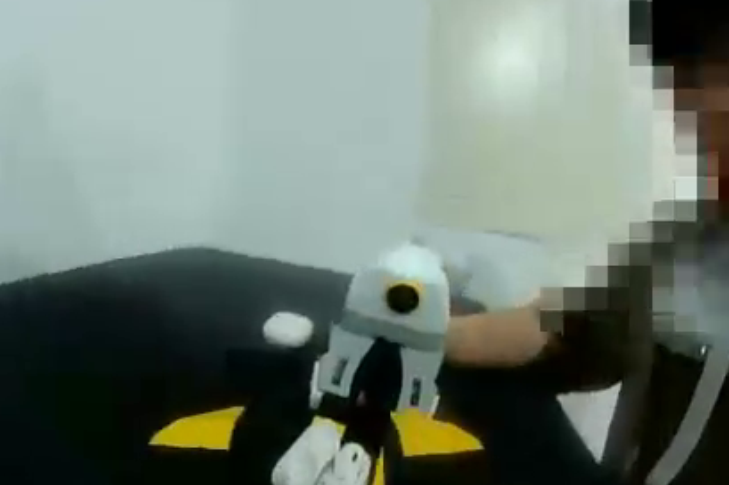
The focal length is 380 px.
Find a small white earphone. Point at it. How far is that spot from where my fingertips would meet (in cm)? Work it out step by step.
Where the fingertips would meet: at (310, 387), depth ≈ 12.4 cm
Small white earphone: at (287, 328), depth ≈ 38.9 cm
Ahead = object depth − fingertip depth = 38.9 − 12.4 = 26.5 cm
Right of the fingertips ≈ -2.9 cm
Down from the fingertips ≈ 4.1 cm
Distance = √(ahead² + right² + down²) = √(26.5² + (-2.9)² + 4.1²) = 27.0 cm
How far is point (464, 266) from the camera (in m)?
0.801
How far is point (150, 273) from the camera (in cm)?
57.8
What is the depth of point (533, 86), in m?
0.705
